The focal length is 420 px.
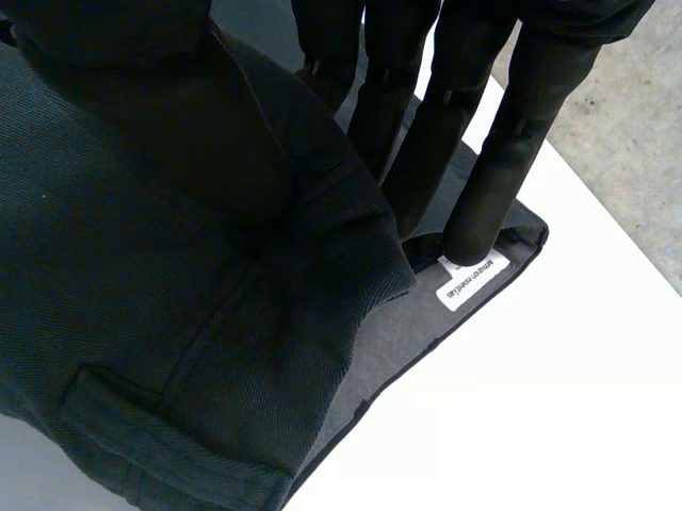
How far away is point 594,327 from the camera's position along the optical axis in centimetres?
38.4

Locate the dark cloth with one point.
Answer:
[159, 319]

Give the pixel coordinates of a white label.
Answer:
(472, 279)

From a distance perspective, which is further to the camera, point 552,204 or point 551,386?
point 552,204

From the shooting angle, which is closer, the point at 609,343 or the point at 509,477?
the point at 509,477

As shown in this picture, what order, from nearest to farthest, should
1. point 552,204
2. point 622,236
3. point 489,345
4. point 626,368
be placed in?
1. point 489,345
2. point 626,368
3. point 552,204
4. point 622,236

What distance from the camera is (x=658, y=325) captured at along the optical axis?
1.598 ft

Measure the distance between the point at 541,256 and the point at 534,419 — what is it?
184 millimetres

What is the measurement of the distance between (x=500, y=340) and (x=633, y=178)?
48.3 cm

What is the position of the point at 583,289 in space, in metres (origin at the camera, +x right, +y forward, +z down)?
(0.246, 0.416, 0.037)

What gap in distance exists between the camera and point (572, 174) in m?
0.64

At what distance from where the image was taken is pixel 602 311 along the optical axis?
0.41 metres

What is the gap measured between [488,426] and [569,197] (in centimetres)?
42.4

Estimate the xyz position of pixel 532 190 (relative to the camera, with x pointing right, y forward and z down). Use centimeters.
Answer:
(22.8, 48.9, -7.3)

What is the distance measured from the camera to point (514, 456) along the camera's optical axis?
9.71 inches

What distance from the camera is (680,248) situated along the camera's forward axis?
1.968 feet

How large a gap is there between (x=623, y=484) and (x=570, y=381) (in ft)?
0.23

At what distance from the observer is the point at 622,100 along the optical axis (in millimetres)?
589

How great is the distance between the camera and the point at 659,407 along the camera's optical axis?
372 mm
